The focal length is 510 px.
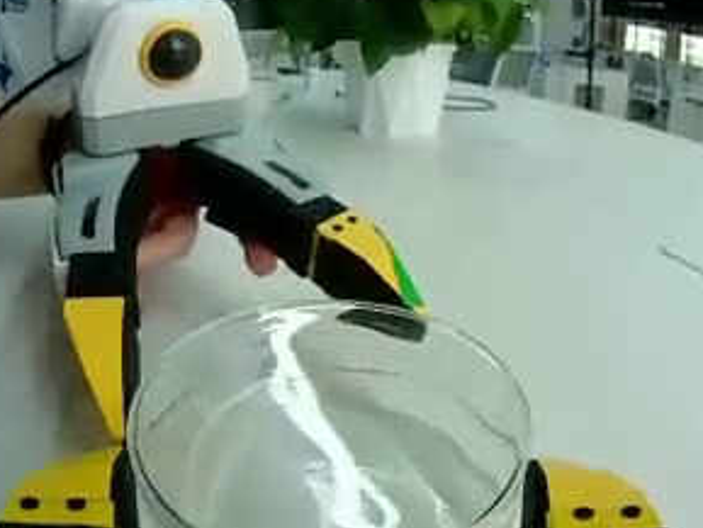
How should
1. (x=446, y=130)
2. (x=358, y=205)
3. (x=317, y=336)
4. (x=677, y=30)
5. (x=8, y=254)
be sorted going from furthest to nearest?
1. (x=677, y=30)
2. (x=446, y=130)
3. (x=358, y=205)
4. (x=8, y=254)
5. (x=317, y=336)

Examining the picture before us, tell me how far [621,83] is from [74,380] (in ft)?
16.494

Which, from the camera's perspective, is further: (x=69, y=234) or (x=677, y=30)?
(x=677, y=30)

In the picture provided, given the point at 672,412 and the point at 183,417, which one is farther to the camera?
the point at 672,412

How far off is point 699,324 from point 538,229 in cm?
15.8

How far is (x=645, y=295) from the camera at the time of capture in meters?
0.284

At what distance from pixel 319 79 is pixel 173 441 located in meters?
1.326

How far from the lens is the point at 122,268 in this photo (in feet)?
0.506

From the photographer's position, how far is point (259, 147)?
221mm

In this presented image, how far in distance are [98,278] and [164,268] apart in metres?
0.166

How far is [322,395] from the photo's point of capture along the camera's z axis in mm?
153

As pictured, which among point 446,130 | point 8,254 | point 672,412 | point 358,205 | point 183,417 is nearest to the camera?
point 183,417

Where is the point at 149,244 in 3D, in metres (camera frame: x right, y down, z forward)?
(-0.097, -0.008, 0.234)

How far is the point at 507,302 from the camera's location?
0.279 metres

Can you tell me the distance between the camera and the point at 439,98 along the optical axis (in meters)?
0.678

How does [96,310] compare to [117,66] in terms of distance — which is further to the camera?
[117,66]

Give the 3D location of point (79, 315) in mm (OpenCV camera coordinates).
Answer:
(-81, 17, 139)

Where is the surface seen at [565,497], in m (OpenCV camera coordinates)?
(0.042, 0.047, 0.088)

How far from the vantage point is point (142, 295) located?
277 mm

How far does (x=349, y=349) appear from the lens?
159 millimetres

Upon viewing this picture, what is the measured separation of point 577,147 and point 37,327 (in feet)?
2.273

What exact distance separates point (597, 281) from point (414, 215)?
157 millimetres

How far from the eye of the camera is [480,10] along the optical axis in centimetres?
51.7
